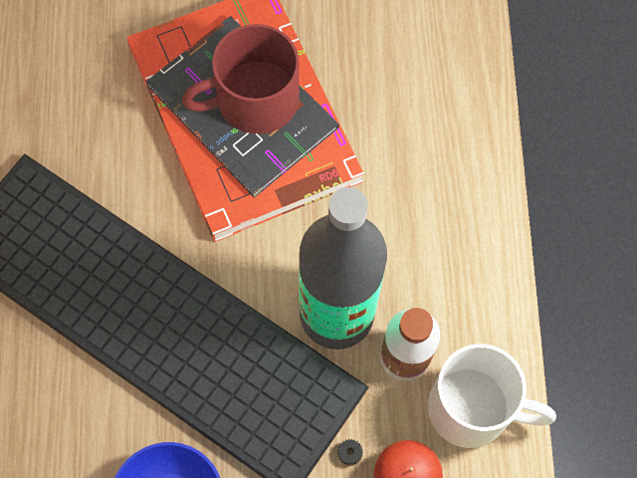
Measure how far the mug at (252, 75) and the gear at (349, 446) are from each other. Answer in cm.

Roughly 39.9 cm.

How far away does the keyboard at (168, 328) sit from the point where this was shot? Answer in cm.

Roughly 115.5 cm.

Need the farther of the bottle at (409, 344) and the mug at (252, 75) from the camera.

The mug.

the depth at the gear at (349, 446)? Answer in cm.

Roughly 112.0 cm.

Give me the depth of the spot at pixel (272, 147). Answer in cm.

Roughly 120.2 cm.

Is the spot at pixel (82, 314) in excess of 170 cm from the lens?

No.

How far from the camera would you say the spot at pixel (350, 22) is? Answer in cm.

Roughly 128.9 cm.

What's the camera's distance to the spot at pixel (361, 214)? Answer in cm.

Roughly 89.1 cm.

